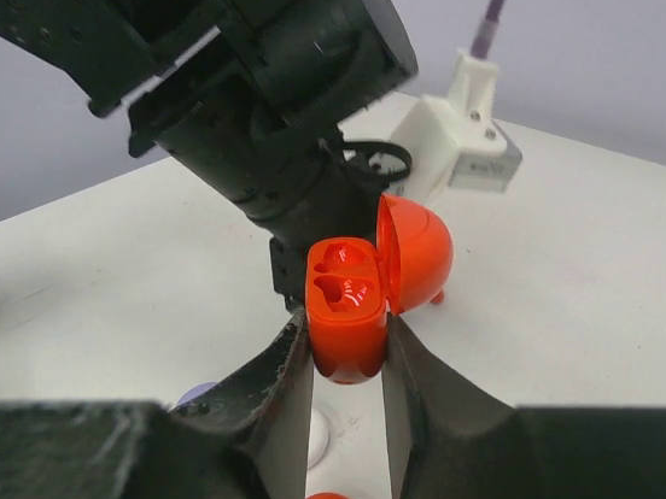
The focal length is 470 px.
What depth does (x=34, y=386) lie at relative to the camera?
388 millimetres

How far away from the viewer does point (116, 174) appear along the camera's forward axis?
0.784m

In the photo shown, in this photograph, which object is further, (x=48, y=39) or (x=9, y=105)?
(x=9, y=105)

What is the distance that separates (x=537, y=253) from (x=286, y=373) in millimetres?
402

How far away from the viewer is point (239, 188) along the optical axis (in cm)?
22.8

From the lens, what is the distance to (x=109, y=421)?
3.4 centimetres

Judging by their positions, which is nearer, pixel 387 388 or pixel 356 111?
pixel 387 388

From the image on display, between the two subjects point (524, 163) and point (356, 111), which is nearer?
point (356, 111)

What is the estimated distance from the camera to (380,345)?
11.7 centimetres

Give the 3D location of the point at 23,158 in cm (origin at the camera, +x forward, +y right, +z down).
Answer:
(69.6, -44.5, -13.1)

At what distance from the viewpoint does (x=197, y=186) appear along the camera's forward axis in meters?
0.641

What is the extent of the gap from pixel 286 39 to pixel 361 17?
3.0cm

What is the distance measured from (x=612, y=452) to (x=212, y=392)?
0.070m

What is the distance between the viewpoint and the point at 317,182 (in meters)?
0.241

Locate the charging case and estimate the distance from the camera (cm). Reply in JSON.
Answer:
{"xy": [350, 306], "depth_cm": 11.8}

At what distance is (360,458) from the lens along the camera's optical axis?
299 millimetres

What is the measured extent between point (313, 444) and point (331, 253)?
203 millimetres

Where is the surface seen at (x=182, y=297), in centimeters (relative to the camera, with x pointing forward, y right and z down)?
(45.5, -14.4, 4.6)
